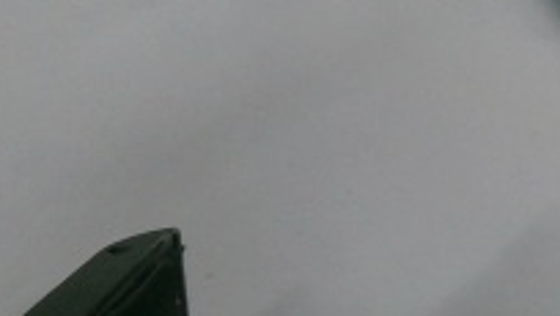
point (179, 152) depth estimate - 149 millimeters
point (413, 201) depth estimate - 135 millimeters
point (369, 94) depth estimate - 154 millimeters
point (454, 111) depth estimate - 148 millimeters
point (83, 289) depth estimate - 76 millimeters
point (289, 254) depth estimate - 131 millimeters
